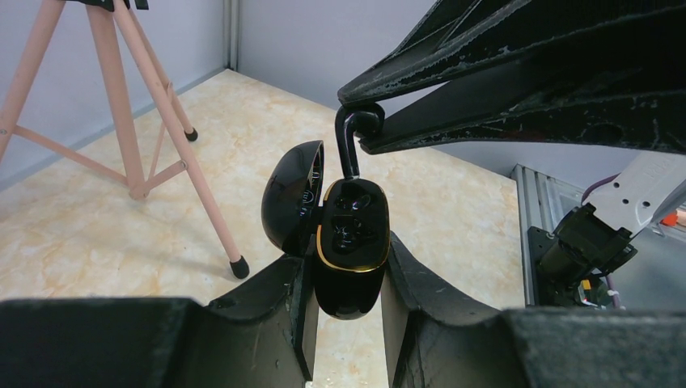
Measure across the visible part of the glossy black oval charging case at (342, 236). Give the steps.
Physical size ≈ 5.0 cm
Opposite edges: (282, 157), (380, 286)
Size in pixels = sqrt((380 - 282)^2 + (286 - 157)^2) = 162 px
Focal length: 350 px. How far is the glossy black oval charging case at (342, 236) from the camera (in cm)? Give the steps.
Depth = focal length * physical size / size in pixels = 350 * 5.0 / 162 = 10.8 cm
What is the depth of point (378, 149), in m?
0.133
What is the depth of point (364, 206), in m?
0.122
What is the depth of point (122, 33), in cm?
30.2
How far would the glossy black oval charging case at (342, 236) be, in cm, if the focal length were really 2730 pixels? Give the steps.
Depth = focal length * physical size / size in pixels = 2730 * 5.0 / 162 = 84.3 cm
